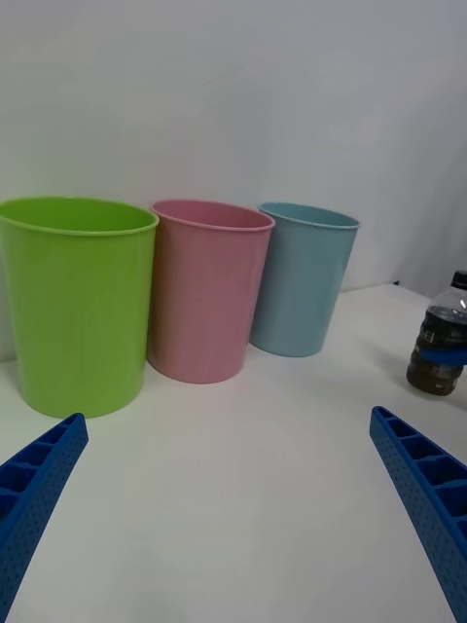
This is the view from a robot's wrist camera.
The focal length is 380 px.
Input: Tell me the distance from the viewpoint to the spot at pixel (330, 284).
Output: 0.584m
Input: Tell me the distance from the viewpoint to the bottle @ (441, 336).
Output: 0.540m
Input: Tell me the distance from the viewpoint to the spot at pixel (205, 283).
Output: 0.460m
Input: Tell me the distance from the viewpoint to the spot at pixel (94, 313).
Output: 0.386m
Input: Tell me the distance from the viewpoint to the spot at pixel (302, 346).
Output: 0.621m
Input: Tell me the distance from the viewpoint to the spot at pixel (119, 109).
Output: 0.476m
